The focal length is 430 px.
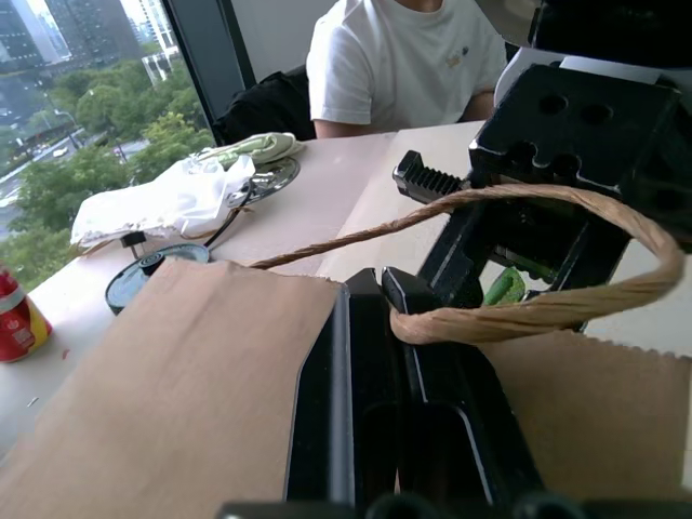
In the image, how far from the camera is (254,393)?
10.8cm

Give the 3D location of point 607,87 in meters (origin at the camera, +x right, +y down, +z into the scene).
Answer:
(0.061, -0.041, 0.099)

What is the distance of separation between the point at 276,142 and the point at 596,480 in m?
0.654

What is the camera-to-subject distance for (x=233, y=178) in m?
0.560

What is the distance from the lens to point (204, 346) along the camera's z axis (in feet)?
0.399

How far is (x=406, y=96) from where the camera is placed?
0.870 m

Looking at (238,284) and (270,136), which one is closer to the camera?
(238,284)

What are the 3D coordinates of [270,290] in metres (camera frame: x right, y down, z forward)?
(-0.022, 0.008, 0.127)

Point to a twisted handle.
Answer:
(519, 314)

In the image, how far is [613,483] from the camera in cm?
7.5

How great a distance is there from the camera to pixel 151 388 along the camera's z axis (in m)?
0.119

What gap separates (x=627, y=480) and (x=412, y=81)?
0.891m

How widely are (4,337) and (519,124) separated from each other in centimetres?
49.0

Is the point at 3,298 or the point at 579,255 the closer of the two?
the point at 579,255

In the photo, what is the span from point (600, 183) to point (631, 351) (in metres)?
0.036

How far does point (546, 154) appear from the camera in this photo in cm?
9.6

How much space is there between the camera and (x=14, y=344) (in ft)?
1.347

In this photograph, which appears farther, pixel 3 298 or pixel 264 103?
pixel 264 103
